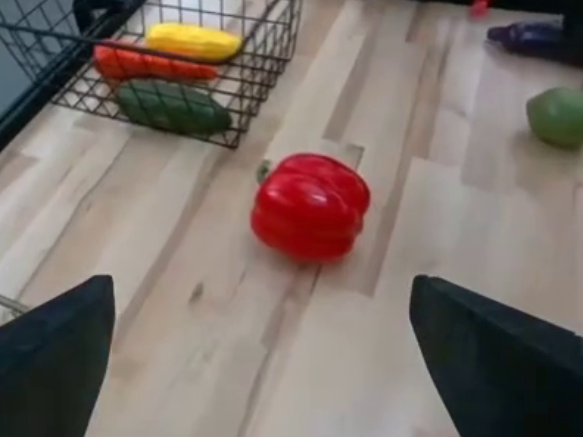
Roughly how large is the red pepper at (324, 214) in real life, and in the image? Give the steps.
Physical span ~ 8.0 cm
Edge pixels: (262, 181), (358, 232)
Span in pixels = sqrt((358 - 262)**2 + (232 - 181)**2) = 109 px
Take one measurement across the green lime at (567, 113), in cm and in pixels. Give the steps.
Physical span ~ 5.1 cm
Edge pixels: (567, 89), (567, 147)
Span in pixels = 147 - 89 = 58 px
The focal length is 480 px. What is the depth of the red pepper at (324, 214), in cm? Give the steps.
Depth = focal length * physical span / span in pixels = 480 * 8.0 / 109 = 35.2 cm
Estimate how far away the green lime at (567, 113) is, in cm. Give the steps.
Depth = focal length * physical span / span in pixels = 480 * 5.1 / 58 = 42.2 cm
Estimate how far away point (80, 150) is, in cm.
50.0
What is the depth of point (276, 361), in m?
0.34
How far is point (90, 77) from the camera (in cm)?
57.4
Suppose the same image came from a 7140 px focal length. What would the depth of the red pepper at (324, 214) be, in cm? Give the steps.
Depth = focal length * physical span / span in pixels = 7140 * 8.0 / 109 = 524.0 cm
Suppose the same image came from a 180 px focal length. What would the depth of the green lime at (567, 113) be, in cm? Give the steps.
Depth = focal length * physical span / span in pixels = 180 * 5.1 / 58 = 15.8 cm
